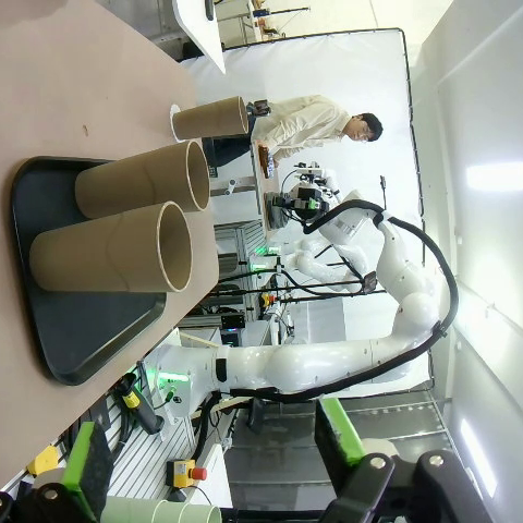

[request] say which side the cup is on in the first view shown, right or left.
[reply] left
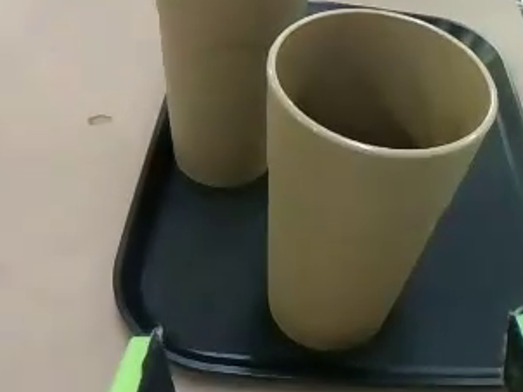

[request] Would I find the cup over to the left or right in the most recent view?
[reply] right
